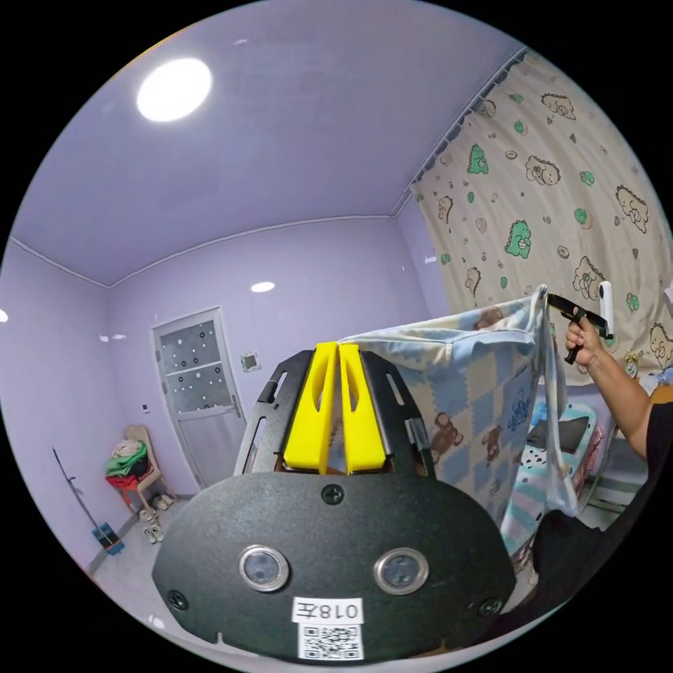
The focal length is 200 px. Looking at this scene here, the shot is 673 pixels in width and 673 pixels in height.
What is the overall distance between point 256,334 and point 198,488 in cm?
230.7

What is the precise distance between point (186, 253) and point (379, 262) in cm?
251.8

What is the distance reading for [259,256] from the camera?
82.31 inches

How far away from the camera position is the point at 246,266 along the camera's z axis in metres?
2.055

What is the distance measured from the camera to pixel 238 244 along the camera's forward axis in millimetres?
2037

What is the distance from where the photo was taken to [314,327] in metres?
2.217

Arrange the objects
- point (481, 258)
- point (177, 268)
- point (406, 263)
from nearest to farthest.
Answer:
1. point (481, 258)
2. point (177, 268)
3. point (406, 263)

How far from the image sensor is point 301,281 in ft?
7.196

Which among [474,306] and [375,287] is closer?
[474,306]

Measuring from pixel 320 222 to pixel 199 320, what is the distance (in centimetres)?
191.1

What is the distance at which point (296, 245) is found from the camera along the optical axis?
2.192m

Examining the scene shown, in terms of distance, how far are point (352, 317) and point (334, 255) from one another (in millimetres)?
808

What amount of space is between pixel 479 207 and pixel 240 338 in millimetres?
2718

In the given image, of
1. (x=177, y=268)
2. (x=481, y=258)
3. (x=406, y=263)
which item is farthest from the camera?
(x=406, y=263)

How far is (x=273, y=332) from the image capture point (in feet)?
6.926

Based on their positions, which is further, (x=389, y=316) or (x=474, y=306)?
(x=389, y=316)

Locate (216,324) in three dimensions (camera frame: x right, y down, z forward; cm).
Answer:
(-140.2, -20.3, 200.7)

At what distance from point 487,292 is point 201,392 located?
3.209 meters

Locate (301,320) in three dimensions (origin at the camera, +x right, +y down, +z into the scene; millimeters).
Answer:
(-419, -254, 2182)

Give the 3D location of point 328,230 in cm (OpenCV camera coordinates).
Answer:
(-12.8, -142.3, 228.6)

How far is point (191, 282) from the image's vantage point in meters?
1.915

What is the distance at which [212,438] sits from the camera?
1944 millimetres

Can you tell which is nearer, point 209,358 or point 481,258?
point 481,258
